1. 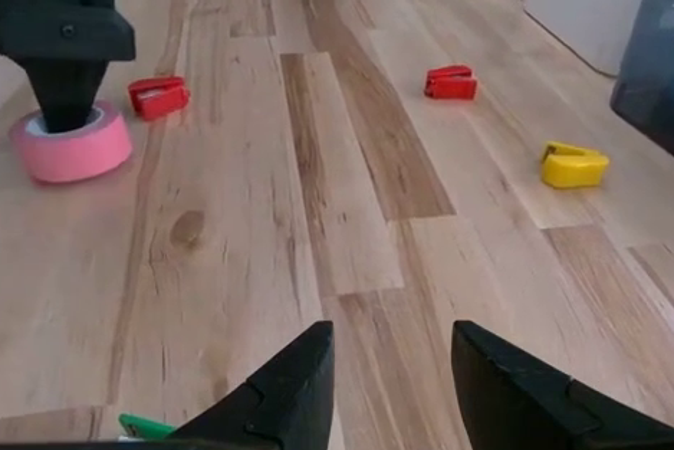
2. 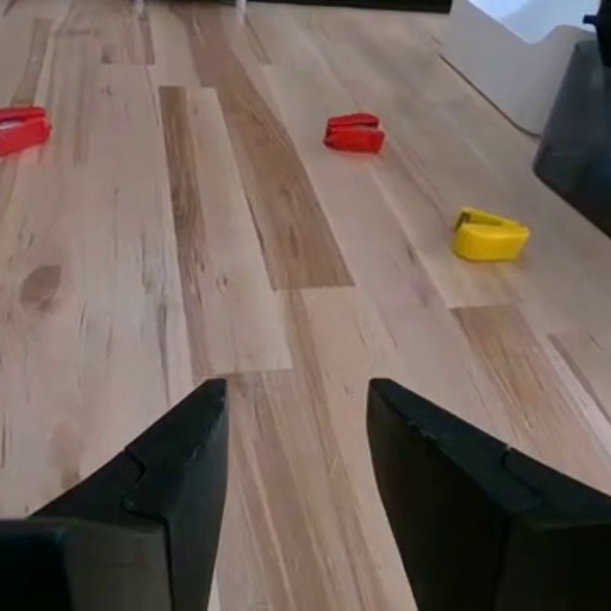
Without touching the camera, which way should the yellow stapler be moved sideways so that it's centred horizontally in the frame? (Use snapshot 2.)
Left
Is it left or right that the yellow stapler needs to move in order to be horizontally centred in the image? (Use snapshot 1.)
Left
